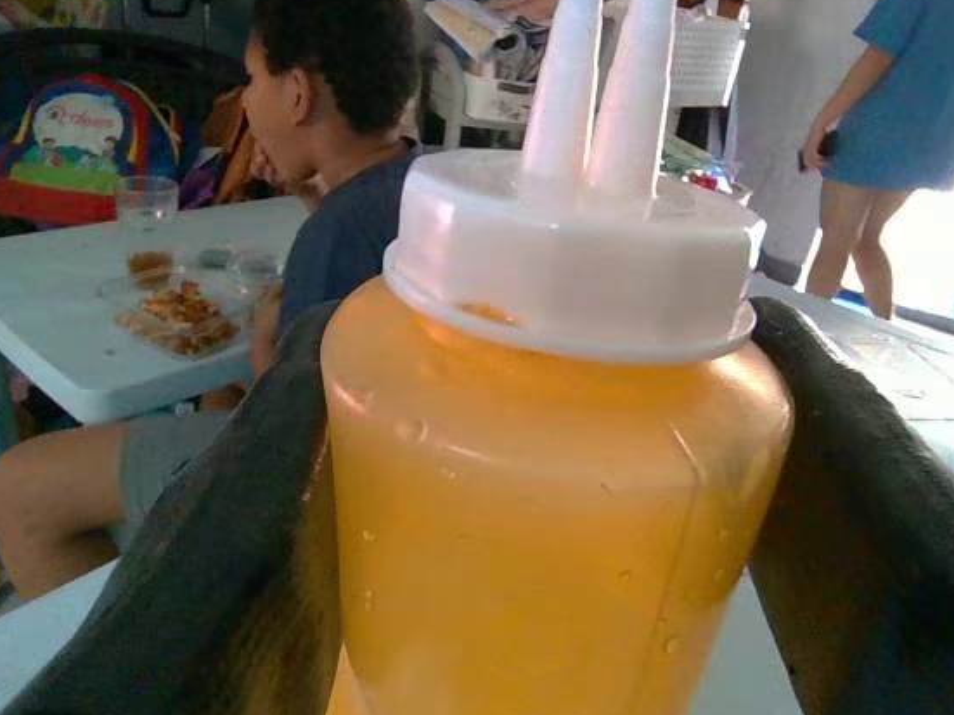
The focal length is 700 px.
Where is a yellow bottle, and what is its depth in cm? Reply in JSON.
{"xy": [561, 414], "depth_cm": 5.9}
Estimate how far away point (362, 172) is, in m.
0.784
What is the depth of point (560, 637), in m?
0.065
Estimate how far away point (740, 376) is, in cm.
6.7
